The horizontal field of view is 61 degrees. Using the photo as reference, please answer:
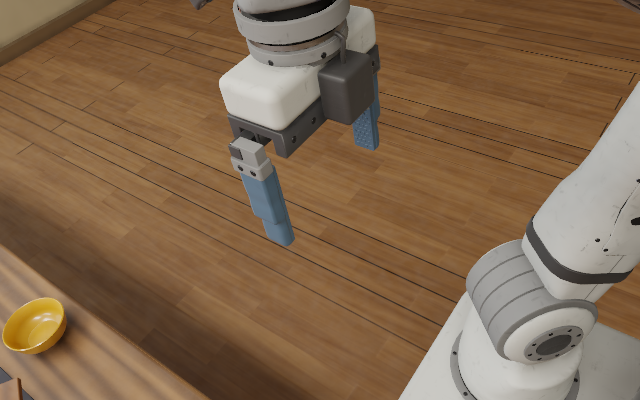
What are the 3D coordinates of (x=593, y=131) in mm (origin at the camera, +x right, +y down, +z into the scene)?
(1121, -281, 2205)

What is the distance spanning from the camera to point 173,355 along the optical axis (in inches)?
68.89

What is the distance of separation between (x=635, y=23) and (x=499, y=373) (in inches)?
106.91

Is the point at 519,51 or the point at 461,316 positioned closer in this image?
the point at 461,316

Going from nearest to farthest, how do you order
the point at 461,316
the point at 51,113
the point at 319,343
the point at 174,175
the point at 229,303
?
the point at 461,316 < the point at 319,343 < the point at 229,303 < the point at 174,175 < the point at 51,113

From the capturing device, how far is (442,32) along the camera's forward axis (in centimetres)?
291.7

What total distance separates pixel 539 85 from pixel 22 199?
2.406 meters

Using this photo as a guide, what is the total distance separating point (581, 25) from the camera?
9.087 ft

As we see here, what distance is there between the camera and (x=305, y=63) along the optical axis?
1.044 ft

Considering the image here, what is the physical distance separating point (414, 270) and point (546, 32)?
1.667 meters

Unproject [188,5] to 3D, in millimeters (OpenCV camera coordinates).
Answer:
(-886, -1311, 3628)

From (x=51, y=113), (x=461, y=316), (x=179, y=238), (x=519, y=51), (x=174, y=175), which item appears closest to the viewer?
(x=461, y=316)

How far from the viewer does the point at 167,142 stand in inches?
101.25

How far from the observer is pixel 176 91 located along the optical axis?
288.3 cm

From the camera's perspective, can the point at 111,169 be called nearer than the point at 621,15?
Yes

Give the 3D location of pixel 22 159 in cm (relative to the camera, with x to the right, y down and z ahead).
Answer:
(-146.2, -19.9, 264.5)

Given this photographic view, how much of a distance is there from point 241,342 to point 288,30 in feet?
5.150

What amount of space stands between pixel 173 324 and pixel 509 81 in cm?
183.3

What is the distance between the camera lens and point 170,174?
2400 mm

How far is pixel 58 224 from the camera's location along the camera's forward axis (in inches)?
89.52

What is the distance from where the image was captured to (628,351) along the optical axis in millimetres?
722

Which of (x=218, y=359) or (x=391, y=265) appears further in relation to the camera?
(x=391, y=265)

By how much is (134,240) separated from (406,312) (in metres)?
1.114
